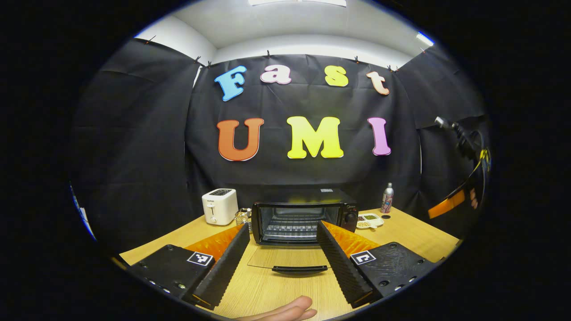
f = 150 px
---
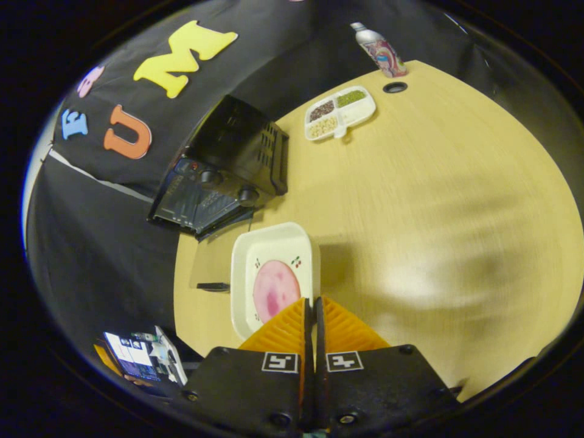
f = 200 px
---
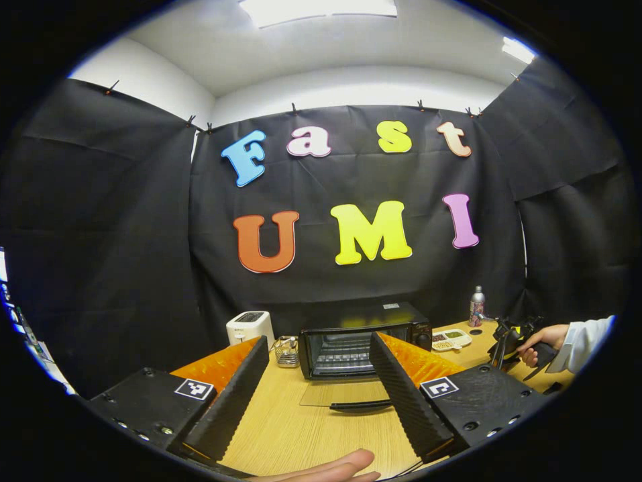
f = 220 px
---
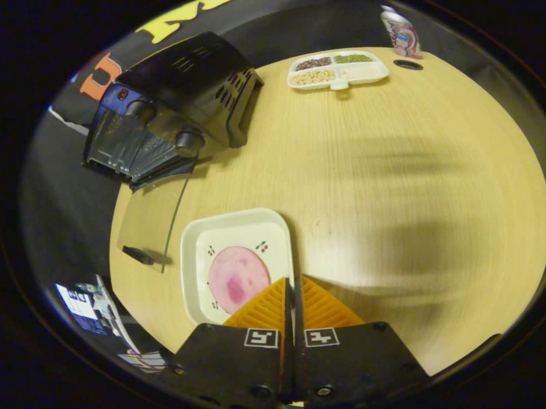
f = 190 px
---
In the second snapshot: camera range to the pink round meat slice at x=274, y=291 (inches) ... 7.0
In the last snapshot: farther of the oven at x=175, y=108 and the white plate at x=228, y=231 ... white plate
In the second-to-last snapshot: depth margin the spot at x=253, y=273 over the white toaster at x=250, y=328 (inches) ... 12.0
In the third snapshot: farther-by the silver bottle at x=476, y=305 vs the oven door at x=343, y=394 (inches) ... 8.1
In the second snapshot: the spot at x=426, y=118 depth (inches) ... 8.3
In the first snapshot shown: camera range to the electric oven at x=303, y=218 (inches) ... 21.9
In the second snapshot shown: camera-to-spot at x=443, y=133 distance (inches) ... 7.4
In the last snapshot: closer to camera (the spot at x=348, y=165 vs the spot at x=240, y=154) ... spot at x=348, y=165
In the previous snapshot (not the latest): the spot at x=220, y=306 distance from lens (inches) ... 34.6
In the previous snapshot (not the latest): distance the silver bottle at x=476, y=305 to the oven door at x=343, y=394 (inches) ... 22.2
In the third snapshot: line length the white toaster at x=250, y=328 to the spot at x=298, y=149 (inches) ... 36.0
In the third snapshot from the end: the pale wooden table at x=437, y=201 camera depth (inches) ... 7.0
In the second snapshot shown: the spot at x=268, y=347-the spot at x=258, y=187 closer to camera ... spot at x=268, y=347
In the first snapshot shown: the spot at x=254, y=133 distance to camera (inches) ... 32.2
